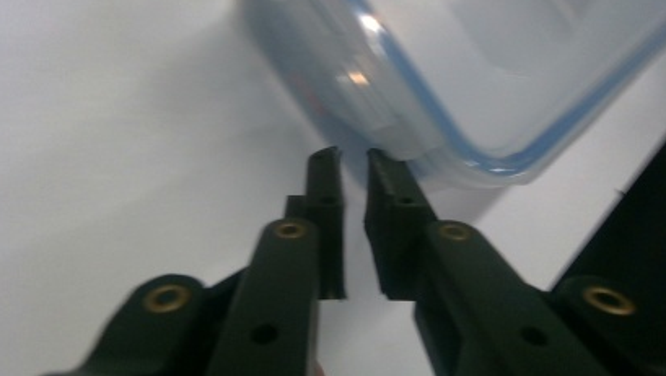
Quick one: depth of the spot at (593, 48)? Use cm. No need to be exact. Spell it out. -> twenty-two centimetres
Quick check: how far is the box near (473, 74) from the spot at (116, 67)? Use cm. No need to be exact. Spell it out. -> sixteen centimetres
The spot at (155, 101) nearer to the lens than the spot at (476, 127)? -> yes
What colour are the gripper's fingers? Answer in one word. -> Black
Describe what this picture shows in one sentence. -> A robot gripper with two dark fingers points towards a clear plastic container with a blue rim on a white surface.
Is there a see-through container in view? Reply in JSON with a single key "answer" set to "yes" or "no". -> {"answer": "yes"}
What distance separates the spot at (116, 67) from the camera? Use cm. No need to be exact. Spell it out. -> thirteen centimetres
